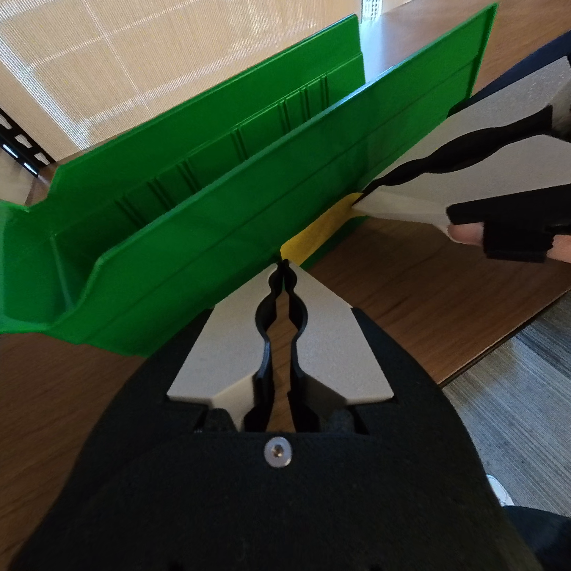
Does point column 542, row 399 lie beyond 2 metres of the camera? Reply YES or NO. NO
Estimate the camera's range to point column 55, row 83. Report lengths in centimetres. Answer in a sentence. Point column 55, row 83 lies at roughly 37.8 centimetres from the camera.
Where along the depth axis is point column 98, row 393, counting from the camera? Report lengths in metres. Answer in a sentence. Looking through the camera, point column 98, row 393 is about 0.166 metres away.
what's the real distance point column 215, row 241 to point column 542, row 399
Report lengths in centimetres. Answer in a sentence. The direct distance between point column 215, row 241 and point column 542, row 399 works out to 154.8 centimetres.
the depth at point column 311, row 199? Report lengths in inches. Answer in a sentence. From the viewpoint of this photo, point column 311, row 199 is 5.3 inches away.
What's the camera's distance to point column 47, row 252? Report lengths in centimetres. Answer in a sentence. From where the picture was taken, point column 47, row 252 is about 13.2 centimetres away.
